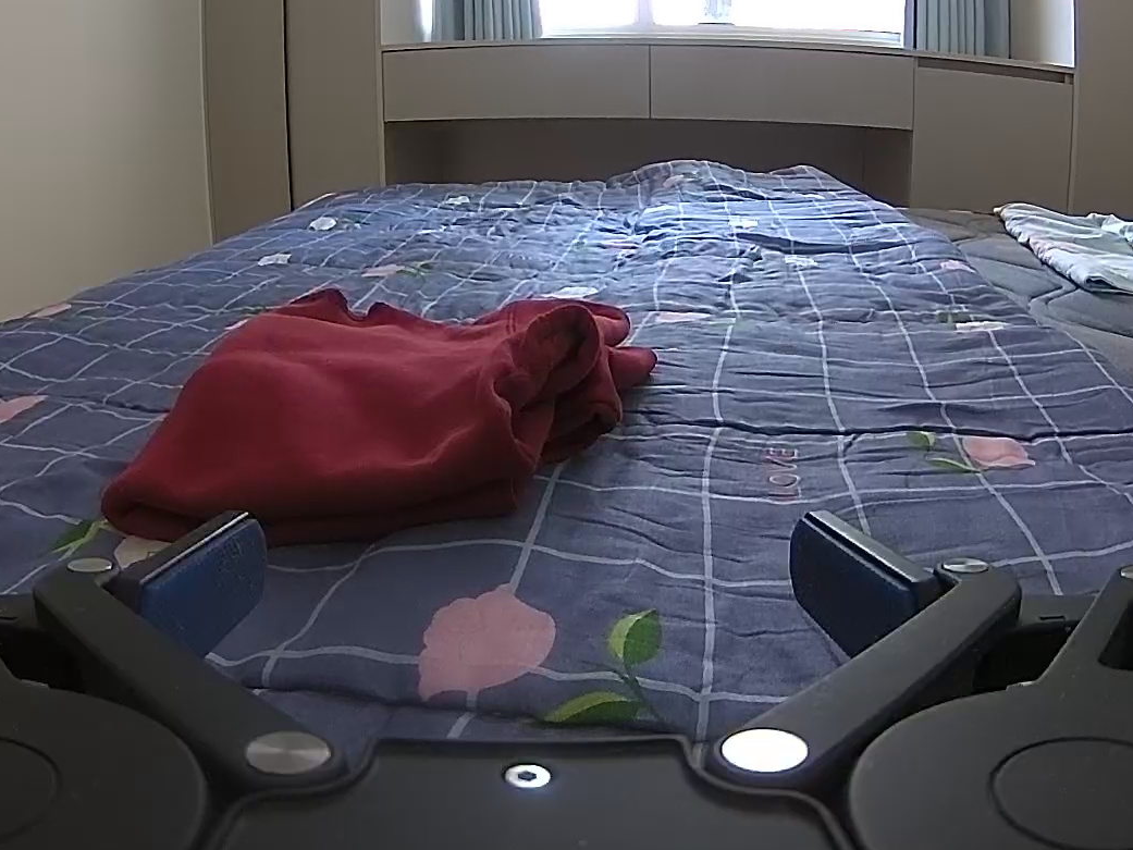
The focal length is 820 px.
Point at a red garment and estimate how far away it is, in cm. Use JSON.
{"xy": [333, 425], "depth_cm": 34.6}
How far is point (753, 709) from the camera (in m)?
0.21
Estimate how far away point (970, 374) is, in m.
0.49
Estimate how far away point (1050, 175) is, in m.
1.81
